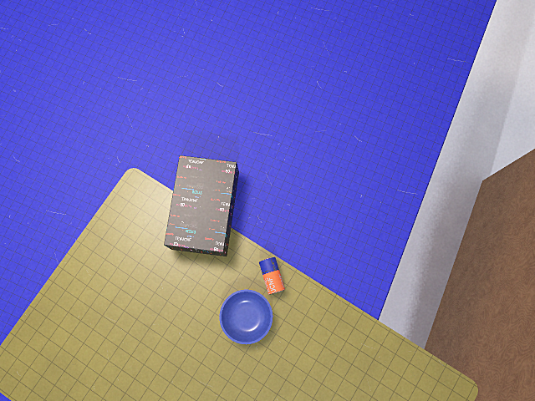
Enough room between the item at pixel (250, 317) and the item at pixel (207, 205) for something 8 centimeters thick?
nope
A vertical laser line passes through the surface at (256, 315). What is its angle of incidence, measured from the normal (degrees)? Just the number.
2
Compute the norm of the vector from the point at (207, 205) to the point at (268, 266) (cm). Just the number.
13
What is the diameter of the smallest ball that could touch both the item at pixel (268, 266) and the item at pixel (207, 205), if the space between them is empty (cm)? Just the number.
5
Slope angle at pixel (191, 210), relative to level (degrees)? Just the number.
0
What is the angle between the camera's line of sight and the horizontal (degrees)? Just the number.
77
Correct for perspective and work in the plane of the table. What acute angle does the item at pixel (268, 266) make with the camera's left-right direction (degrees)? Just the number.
73
